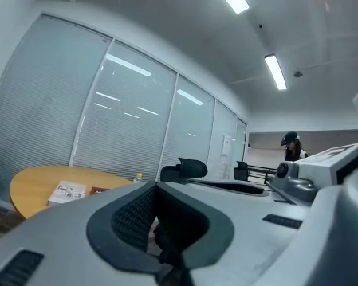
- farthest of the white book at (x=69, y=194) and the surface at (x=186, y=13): The surface at (x=186, y=13)
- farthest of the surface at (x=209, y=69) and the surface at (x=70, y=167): The surface at (x=209, y=69)
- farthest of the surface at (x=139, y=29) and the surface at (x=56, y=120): The surface at (x=139, y=29)
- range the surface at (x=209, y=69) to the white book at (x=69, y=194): 2.97 m
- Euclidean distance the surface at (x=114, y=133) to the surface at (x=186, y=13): 2.57 m
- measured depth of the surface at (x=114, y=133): 1.26 m
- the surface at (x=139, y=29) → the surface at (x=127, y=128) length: 1.55 m
